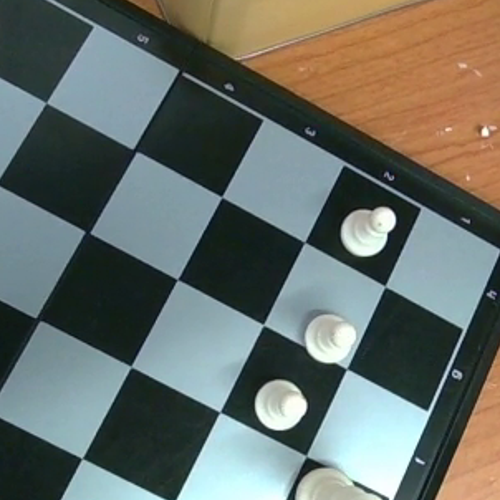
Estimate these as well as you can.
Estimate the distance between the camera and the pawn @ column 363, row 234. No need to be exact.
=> 21 cm
